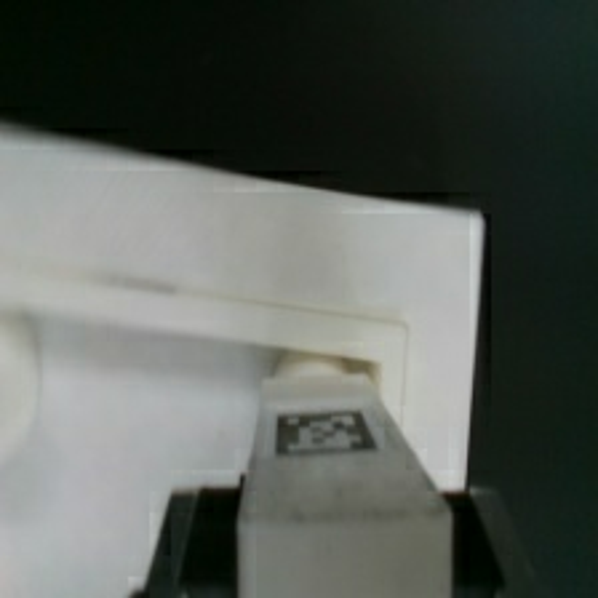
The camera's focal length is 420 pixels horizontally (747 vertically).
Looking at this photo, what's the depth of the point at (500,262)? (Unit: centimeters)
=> 15.5
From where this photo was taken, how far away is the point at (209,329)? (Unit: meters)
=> 0.125
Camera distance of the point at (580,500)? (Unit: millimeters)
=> 163
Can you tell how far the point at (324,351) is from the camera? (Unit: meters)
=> 0.127
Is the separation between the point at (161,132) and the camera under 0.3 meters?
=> Yes
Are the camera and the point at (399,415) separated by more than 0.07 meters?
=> Yes
